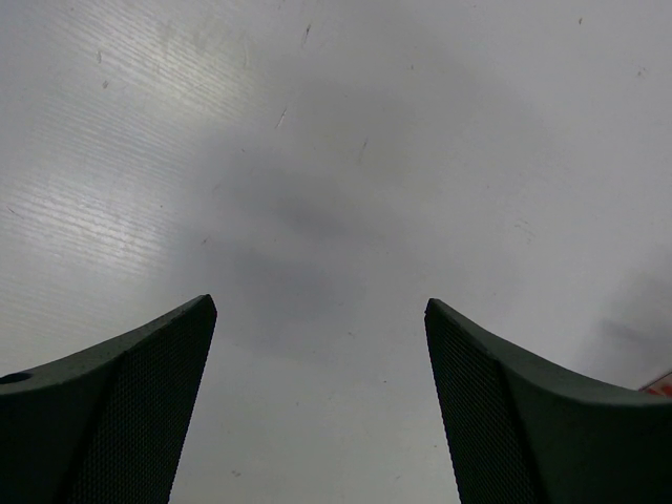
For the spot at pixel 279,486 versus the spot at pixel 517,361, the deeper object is the spot at pixel 279,486.
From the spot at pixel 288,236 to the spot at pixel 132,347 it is 9 in.
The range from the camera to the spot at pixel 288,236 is 12 in.
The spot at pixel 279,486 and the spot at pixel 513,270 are 12 in apart.
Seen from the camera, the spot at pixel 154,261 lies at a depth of 11 in.
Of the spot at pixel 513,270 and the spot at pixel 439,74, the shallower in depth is the spot at pixel 439,74.
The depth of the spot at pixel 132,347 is 4 in.
